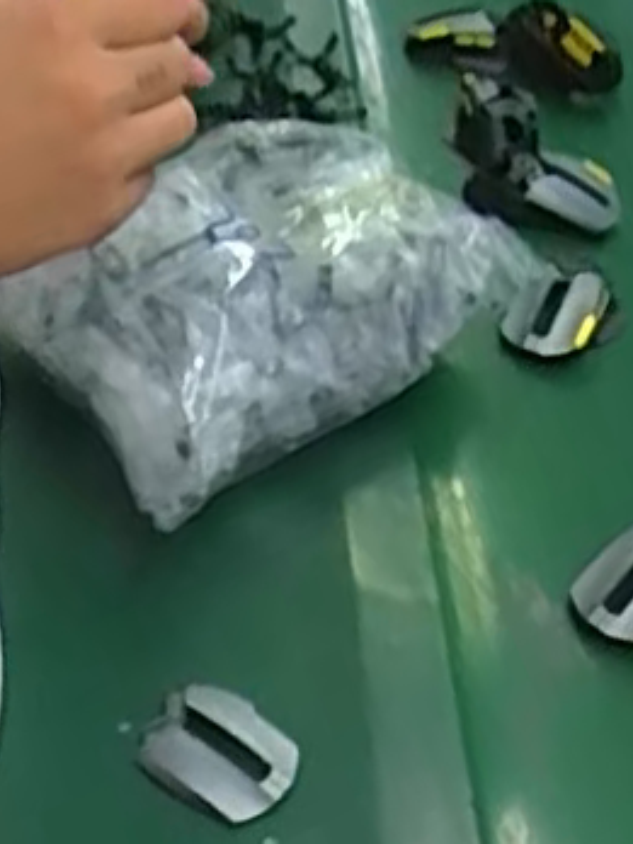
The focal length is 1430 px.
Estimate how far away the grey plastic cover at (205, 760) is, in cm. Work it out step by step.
Opposite edges: (164, 702), (292, 786)
Actual size ≈ 7.9 cm
Size in pixels = sqrt((292 - 164)^2 + (786 - 702)^2) = 153 px
Distance from the camera = focal length * actual size / size in pixels = 1430 * 7.9 / 153 = 73.8 cm
